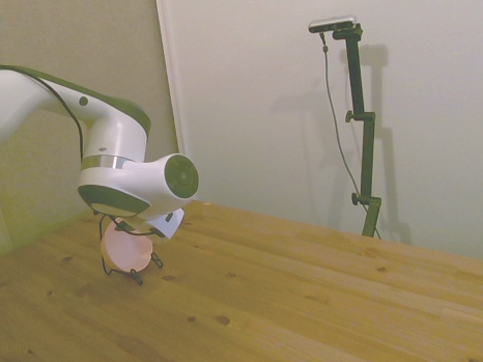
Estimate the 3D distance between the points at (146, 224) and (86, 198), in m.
0.15
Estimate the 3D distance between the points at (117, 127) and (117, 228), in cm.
32.9
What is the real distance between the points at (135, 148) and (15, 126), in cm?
18.4
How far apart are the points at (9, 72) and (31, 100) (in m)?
0.04
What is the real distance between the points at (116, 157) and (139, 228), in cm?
24.6
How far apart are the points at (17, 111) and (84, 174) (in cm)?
14.8
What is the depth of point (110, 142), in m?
0.61
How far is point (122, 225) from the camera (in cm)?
84.6
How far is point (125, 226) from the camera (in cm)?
84.3
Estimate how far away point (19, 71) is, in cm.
52.1
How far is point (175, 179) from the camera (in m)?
0.60
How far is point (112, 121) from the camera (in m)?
0.62
